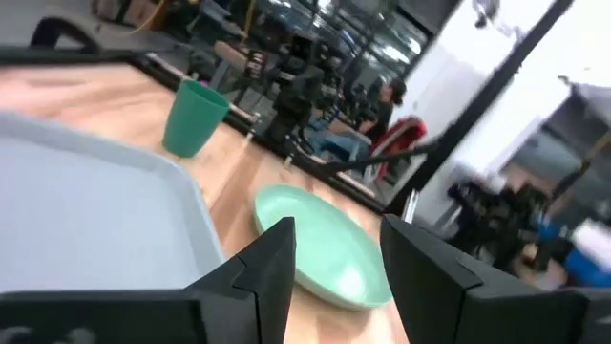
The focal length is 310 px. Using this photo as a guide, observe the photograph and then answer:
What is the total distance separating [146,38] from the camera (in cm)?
414.2

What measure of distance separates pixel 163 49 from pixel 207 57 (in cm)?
84.8

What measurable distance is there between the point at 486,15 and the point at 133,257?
5.259 m

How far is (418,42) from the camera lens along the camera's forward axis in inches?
176.42

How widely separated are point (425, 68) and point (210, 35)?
10.073 ft

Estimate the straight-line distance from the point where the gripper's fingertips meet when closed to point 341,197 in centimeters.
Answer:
66.6

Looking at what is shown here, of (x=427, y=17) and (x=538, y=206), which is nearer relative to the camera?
(x=538, y=206)

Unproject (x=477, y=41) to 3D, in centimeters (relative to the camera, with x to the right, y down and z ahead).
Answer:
(237.1, -187.2, 428.5)

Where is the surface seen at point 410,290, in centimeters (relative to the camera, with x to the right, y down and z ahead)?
(2.7, 3.0, 8.1)

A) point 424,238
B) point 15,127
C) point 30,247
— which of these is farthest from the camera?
point 15,127

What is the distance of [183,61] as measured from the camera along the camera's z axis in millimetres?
4131

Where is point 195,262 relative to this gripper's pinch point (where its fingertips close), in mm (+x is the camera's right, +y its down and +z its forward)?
(-125, 69, 203)

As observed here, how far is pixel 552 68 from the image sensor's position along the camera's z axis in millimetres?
3345

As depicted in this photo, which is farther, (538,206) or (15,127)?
(538,206)

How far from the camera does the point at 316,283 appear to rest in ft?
1.168

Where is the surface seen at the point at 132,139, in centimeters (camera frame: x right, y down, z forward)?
(-25.1, -5.1, 43.9)

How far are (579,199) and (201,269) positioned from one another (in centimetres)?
429.6

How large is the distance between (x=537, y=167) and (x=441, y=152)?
4.102 m

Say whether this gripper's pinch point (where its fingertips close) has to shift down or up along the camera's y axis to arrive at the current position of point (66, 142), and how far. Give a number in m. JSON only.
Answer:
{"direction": "up", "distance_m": 0.055}

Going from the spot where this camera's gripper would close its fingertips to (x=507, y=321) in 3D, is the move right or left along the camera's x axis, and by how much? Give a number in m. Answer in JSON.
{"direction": "right", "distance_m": 0.021}

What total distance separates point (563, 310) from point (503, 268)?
78.3 centimetres

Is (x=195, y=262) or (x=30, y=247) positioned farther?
(x=195, y=262)

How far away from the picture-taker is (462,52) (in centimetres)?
433.9

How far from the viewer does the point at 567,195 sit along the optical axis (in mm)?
3392

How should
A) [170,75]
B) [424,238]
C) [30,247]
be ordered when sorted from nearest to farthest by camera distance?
[424,238] → [30,247] → [170,75]

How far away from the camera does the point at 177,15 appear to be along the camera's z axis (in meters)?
4.230

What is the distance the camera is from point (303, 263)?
418 millimetres
